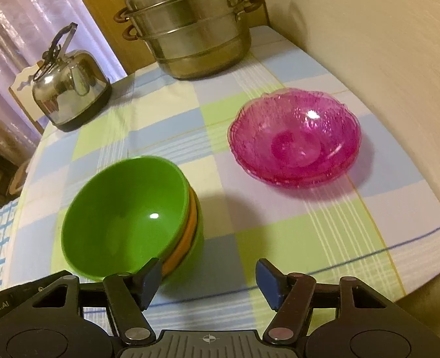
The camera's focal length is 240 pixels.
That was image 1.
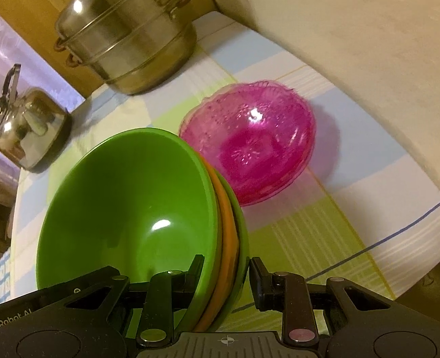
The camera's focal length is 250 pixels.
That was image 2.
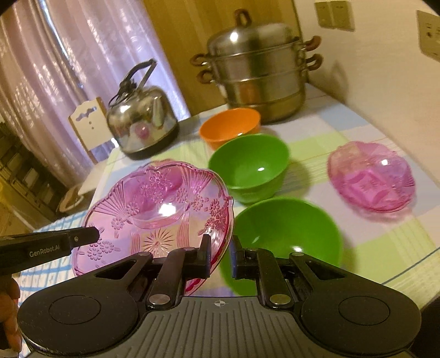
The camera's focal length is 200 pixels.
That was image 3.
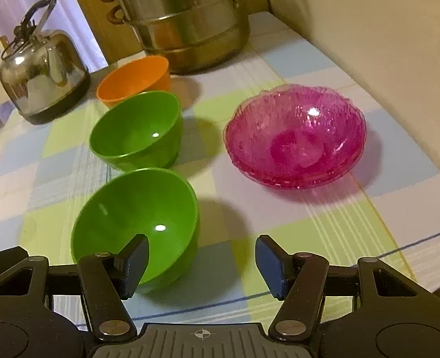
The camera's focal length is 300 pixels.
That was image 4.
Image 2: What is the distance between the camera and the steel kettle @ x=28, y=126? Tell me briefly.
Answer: The steel kettle @ x=28, y=126 sits about 20.4 inches away.
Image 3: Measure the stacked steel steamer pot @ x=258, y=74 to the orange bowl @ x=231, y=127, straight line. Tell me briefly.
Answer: Best guess: 6.2 inches.
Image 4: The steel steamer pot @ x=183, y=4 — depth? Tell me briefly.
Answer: Approximately 19.6 inches.
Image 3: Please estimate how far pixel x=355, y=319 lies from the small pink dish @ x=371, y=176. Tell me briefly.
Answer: Approximately 15.1 inches.
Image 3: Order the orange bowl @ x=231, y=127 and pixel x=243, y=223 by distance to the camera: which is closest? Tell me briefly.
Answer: Pixel x=243, y=223 is closest.
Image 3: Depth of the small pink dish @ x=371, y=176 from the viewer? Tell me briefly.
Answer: Approximately 12.5 inches.
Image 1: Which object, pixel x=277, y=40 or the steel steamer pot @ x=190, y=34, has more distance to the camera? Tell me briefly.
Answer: Pixel x=277, y=40 is the more distant one.
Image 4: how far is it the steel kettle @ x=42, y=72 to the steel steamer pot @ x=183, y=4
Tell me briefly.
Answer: Somewhere around 14.6 inches.
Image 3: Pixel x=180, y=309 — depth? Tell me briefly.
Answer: The depth is 2.0 inches.
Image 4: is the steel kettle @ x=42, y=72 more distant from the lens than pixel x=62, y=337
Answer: Yes.
